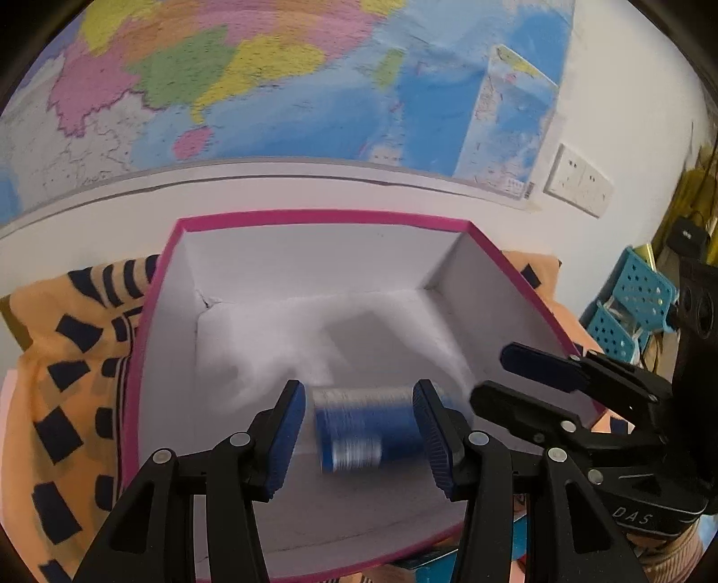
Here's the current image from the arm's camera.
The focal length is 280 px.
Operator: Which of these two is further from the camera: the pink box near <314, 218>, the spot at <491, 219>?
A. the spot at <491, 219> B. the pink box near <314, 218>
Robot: A
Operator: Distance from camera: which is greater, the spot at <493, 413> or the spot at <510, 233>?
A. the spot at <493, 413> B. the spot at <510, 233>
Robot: B
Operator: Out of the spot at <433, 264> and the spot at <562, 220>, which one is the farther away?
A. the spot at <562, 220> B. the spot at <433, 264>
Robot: A
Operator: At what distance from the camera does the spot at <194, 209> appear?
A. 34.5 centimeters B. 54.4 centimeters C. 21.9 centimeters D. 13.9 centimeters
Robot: C
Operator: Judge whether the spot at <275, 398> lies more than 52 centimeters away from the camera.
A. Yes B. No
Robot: B
